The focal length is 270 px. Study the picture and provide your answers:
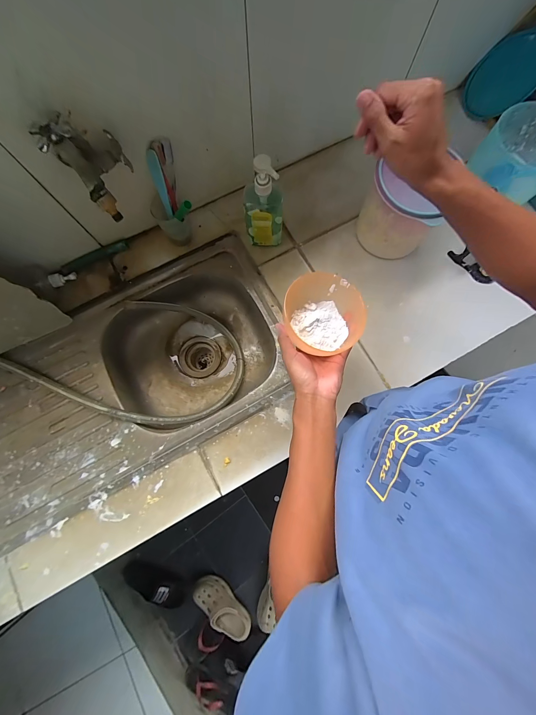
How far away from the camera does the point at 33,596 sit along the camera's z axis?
48.7 cm

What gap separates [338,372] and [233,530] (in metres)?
1.240

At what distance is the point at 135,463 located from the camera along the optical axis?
0.536 m

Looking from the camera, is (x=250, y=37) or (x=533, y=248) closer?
(x=533, y=248)

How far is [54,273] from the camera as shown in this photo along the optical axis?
0.587 meters

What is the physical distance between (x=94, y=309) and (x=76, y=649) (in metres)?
1.370

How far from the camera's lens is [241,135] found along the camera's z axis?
53.7 cm

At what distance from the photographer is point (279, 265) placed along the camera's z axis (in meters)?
0.621

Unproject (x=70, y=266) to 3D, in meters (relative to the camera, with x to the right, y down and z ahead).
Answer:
(-0.444, -0.205, 0.604)

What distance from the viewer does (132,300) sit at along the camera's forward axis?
615 mm

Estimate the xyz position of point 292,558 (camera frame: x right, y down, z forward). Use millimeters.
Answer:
(27, 223, 297)

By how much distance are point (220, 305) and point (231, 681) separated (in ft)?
5.311

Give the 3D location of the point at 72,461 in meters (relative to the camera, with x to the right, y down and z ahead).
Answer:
(-0.394, 0.209, 0.539)

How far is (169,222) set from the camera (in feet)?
1.826

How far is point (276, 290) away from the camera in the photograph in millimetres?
608

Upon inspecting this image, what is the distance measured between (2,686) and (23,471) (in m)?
1.173

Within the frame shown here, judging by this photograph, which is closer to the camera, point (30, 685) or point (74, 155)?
point (74, 155)

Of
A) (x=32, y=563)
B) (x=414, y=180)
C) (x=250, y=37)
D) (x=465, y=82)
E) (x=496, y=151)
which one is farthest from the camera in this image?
(x=465, y=82)

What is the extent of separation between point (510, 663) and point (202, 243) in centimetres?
72.6

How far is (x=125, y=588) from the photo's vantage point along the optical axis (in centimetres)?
121.6

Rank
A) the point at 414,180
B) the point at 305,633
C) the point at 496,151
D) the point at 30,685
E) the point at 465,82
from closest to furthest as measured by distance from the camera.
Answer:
the point at 305,633 → the point at 414,180 → the point at 496,151 → the point at 465,82 → the point at 30,685

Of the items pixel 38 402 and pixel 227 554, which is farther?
pixel 227 554

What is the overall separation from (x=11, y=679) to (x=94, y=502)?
119.3 cm
